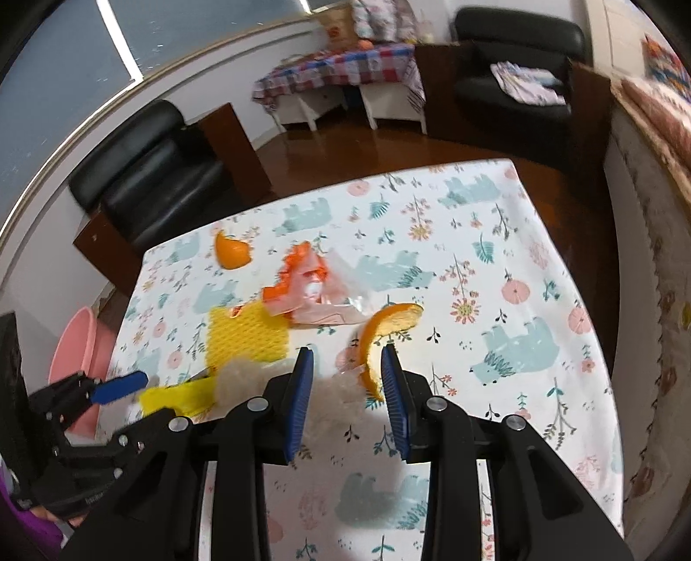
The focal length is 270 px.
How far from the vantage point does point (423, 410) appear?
0.249ft

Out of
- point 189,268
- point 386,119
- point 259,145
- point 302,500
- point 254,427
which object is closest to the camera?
point 254,427

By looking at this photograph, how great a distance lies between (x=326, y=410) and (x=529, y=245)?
7.90 inches

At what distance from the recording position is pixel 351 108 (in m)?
1.902

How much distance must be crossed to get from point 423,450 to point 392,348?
5.6 cm

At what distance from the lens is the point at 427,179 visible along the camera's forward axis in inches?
9.99

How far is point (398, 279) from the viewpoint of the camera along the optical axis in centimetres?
20.6

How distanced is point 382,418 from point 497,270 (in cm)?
13.6

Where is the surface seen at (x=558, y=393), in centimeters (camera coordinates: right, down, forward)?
(13.3, 7.0, 11.7)

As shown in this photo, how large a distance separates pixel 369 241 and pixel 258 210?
146 mm

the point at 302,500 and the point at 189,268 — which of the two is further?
the point at 189,268

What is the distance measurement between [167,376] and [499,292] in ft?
0.993

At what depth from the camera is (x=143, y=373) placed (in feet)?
0.568

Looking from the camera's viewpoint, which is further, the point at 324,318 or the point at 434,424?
the point at 324,318

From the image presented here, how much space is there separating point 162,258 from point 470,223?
0.392 metres

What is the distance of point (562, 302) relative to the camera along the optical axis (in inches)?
5.74

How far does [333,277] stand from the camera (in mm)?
179

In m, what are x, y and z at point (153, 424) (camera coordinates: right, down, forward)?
(-0.134, 0.099, 0.131)

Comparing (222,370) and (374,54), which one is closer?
(222,370)

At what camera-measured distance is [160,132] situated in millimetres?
1090

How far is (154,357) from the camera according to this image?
0.230m

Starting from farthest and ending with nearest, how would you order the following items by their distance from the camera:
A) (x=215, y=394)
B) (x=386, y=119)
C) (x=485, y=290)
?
(x=386, y=119) > (x=485, y=290) > (x=215, y=394)

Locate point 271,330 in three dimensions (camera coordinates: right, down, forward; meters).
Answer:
(-0.056, 0.038, 0.196)
